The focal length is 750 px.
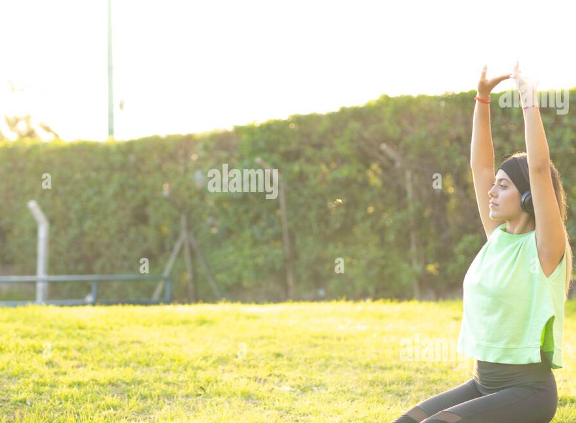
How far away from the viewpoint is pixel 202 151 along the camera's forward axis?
13.3 meters

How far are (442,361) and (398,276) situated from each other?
4.75 metres

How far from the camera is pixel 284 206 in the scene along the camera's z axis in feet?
39.6

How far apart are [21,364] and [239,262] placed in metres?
6.92

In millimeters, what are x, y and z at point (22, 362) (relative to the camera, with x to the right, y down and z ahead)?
(-2113, 1206, 5827)

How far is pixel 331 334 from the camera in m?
7.21

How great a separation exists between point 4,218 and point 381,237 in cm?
992

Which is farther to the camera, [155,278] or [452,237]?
[155,278]

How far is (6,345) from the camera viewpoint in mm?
6290

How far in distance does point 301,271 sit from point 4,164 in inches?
339

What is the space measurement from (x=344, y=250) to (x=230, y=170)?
8.77 ft

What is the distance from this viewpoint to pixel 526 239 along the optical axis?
3670 millimetres

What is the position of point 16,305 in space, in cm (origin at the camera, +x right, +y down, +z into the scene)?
(-373, 129, 1005)

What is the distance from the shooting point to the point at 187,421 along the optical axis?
4567 mm

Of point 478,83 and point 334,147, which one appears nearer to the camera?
point 478,83

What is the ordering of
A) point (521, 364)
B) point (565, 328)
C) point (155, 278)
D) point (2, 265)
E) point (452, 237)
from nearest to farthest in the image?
point (521, 364)
point (565, 328)
point (452, 237)
point (155, 278)
point (2, 265)

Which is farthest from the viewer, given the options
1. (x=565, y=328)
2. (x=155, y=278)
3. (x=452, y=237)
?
(x=155, y=278)

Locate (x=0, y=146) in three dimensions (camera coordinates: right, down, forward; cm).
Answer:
(-681, -155, 1734)

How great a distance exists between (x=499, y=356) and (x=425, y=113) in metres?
7.38

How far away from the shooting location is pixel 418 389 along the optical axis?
5.41m

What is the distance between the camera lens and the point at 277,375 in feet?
19.1

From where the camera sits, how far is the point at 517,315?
3609mm

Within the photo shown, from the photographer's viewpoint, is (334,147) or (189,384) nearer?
(189,384)
